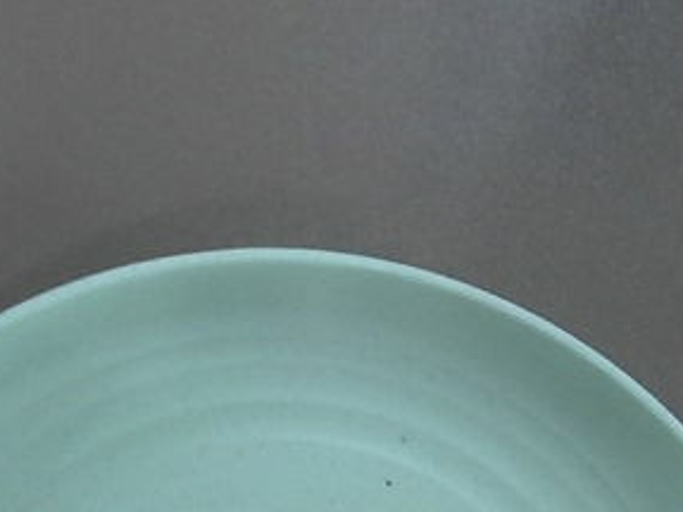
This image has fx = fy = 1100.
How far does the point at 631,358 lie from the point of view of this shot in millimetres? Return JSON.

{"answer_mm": 252}

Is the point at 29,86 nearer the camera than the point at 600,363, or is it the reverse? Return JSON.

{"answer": "point at 600,363"}

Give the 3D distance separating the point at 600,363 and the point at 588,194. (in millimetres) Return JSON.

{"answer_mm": 49}

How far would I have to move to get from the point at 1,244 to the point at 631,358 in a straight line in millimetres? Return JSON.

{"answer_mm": 148}

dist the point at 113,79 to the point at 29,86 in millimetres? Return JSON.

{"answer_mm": 19}

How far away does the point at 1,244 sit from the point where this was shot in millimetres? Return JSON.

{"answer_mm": 254}

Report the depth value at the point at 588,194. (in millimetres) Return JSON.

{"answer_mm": 257}

